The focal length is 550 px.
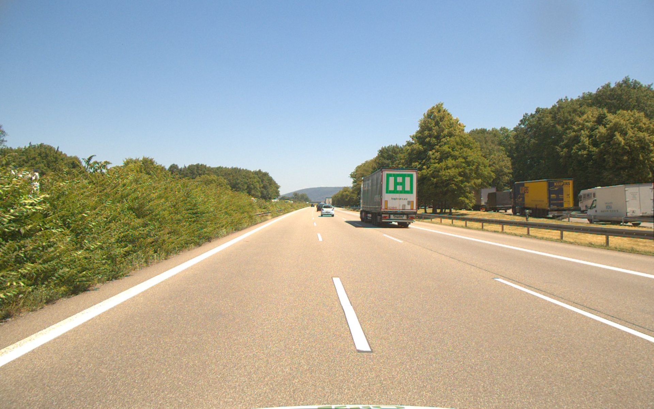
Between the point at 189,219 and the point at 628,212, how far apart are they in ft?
110

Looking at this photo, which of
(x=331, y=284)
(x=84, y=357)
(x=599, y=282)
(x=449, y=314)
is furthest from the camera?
(x=599, y=282)

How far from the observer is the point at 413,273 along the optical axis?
12.6 meters

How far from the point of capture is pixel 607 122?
75845 millimetres

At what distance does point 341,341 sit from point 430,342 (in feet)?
3.34

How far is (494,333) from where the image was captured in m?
6.70

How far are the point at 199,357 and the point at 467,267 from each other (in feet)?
31.1

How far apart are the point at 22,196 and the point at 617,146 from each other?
77.5 metres

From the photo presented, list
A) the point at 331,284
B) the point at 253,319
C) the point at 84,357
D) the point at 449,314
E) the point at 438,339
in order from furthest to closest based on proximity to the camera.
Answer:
the point at 331,284 > the point at 449,314 > the point at 253,319 > the point at 438,339 > the point at 84,357

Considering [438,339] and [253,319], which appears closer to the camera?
[438,339]

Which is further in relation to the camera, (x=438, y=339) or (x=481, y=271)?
(x=481, y=271)

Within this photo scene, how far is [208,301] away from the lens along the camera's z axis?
8653 millimetres

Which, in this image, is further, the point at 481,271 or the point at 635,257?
the point at 635,257

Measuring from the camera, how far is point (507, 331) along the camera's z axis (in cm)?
687

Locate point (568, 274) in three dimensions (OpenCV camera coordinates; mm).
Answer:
(5451, 1602, 12677)

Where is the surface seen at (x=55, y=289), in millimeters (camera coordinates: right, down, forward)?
(-4248, 1291, 8448)

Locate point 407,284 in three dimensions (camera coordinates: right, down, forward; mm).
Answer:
(1462, 1547, 10704)

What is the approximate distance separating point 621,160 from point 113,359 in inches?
3128

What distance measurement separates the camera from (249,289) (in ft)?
32.8

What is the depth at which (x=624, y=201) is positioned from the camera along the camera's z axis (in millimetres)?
40119

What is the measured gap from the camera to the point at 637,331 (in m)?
6.93

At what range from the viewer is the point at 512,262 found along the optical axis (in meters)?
15.2

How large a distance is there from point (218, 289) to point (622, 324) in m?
6.45
